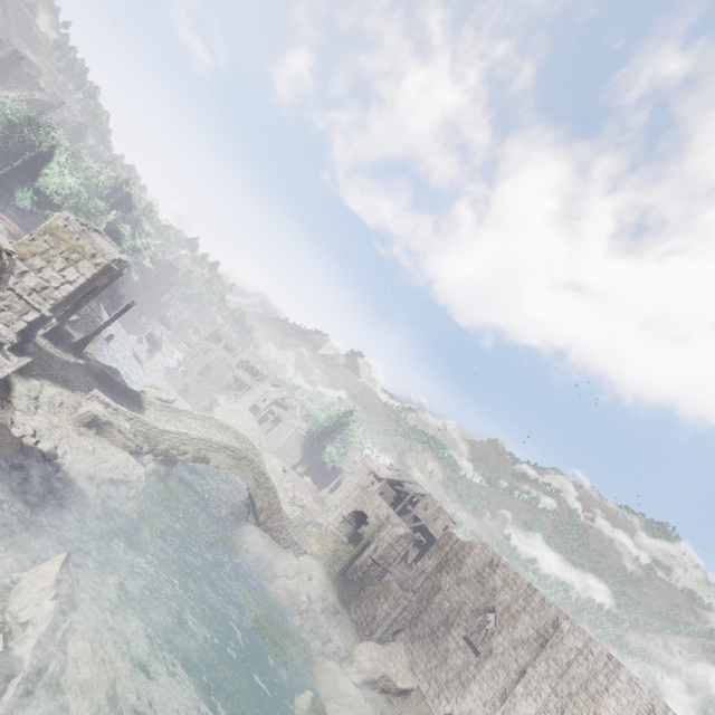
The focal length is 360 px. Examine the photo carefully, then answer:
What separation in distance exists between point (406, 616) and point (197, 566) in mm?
15542

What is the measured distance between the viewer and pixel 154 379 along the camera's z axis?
149 feet

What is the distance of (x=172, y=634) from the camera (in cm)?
1450

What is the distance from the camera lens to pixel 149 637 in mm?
13453

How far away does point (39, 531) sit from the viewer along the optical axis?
12.2 metres

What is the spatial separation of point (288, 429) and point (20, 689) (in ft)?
170

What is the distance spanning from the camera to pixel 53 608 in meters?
9.81

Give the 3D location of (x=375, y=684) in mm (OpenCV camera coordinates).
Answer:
(1050, 18610, 20359)

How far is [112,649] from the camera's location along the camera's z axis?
11312mm

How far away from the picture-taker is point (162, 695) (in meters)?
12.1

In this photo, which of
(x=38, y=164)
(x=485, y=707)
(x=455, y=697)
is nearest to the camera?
(x=485, y=707)

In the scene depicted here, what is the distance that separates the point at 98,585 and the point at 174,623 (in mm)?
3761

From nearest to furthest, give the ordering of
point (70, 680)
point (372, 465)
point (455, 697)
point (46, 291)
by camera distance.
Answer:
point (70, 680)
point (46, 291)
point (455, 697)
point (372, 465)

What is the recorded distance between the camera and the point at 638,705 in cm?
1733

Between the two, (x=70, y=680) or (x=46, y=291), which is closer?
(x=70, y=680)

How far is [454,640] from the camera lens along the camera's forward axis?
23688 mm

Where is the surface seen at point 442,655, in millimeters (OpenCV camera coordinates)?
(5607, 19532, 23453)

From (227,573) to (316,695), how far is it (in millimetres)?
7667

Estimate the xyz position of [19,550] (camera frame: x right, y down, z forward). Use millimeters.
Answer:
(-10369, 5913, 10969)

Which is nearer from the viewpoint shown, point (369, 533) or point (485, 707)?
point (485, 707)

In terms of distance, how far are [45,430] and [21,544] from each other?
17.9ft

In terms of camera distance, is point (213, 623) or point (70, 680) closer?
point (70, 680)

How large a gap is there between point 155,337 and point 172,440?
40.5m
